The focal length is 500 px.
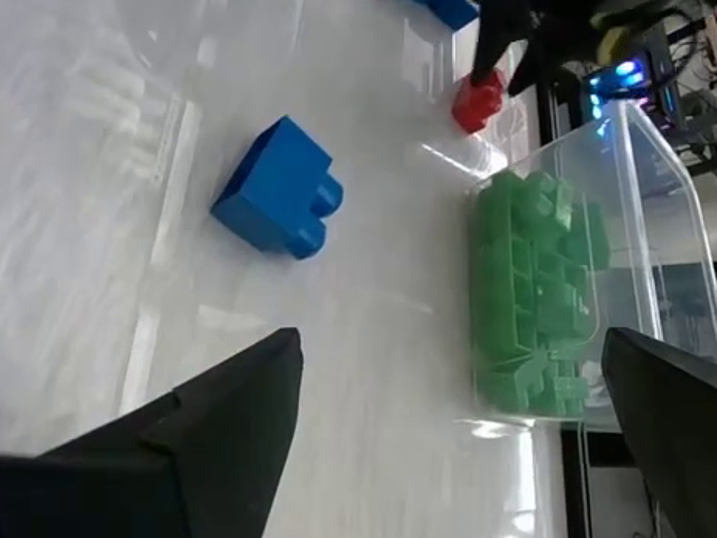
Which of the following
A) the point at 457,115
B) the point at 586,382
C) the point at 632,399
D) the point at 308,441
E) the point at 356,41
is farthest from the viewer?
the point at 457,115

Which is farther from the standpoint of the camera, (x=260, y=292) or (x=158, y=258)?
(x=260, y=292)

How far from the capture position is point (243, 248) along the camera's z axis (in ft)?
0.939

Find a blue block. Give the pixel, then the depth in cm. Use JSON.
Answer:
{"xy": [281, 189], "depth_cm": 27.1}

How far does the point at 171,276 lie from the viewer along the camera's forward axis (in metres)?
0.255

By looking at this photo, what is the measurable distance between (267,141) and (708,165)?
11.108 ft

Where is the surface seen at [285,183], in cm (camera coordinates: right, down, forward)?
(-3.8, -4.6, 27.5)

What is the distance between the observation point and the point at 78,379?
218mm

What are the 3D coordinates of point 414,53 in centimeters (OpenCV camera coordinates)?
(5.2, -19.7, 45.7)

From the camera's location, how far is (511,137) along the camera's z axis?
0.551 m

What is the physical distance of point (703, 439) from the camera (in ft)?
0.236

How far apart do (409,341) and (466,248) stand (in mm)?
119

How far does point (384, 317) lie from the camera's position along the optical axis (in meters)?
0.348

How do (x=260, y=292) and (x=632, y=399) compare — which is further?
(x=260, y=292)

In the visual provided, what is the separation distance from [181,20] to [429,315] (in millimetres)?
250

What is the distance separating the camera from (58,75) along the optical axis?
0.797 feet

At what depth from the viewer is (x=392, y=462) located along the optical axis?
32.0cm
